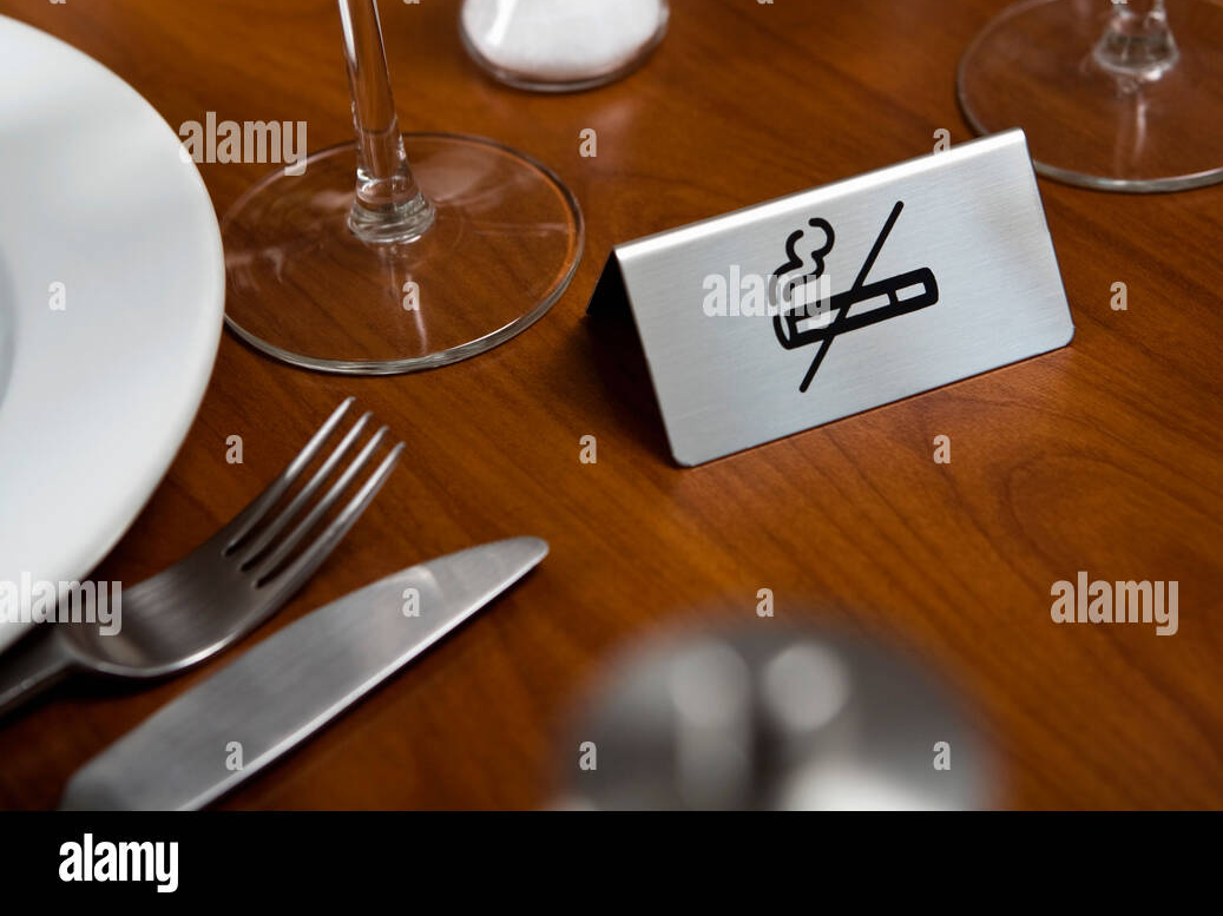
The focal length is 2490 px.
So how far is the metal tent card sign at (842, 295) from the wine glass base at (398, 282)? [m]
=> 0.100 m
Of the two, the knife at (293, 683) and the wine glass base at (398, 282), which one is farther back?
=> the wine glass base
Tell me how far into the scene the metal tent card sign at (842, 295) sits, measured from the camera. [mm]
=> 477 mm
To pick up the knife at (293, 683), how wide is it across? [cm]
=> 1.7 cm
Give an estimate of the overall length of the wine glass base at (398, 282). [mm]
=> 76 mm
